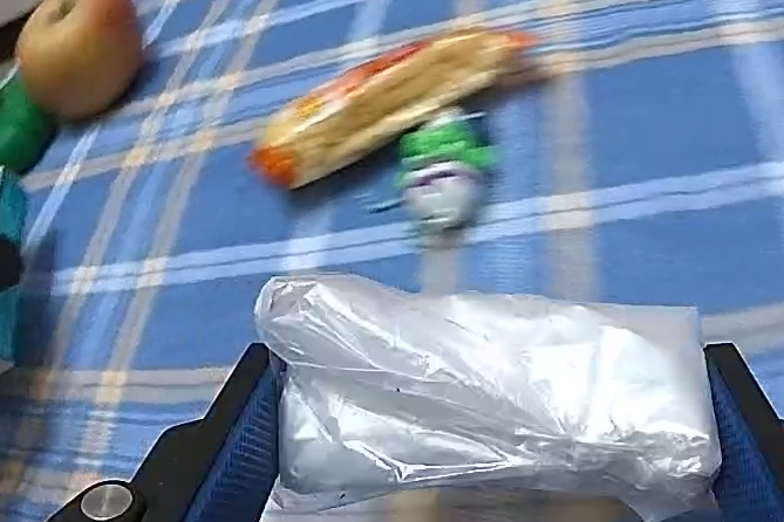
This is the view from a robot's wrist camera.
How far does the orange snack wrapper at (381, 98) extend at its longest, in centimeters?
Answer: 9.4 centimeters
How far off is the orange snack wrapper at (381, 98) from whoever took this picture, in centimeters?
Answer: 22.8 centimeters
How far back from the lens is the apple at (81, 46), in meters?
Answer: 0.301 meters
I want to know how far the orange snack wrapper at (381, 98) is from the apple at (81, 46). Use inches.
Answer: 7.1 inches
